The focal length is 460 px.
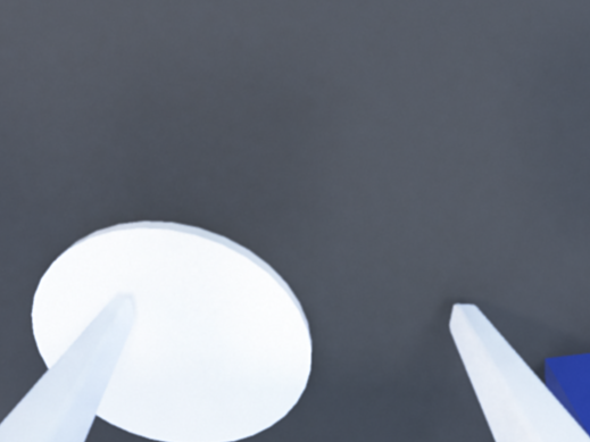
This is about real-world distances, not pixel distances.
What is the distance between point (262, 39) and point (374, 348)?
0.093 m

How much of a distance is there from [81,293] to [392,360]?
95 mm

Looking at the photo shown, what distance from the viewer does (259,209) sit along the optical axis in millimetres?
120

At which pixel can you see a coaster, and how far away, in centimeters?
(187,333), 13.6 centimeters

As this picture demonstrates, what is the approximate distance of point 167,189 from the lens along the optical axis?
0.118 metres

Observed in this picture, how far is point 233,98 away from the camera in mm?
106

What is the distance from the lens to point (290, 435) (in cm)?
16.1

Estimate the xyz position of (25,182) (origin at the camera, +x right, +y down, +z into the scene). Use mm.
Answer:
(-73, -10, 119)

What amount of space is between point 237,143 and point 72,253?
0.057 meters

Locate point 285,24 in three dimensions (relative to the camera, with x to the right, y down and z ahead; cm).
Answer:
(-0.2, -4.3, 9.8)

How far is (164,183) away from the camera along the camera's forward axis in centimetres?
11.7

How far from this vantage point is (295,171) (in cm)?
11.4

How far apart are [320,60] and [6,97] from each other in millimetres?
77

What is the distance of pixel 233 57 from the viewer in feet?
0.333

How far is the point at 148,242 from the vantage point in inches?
4.79
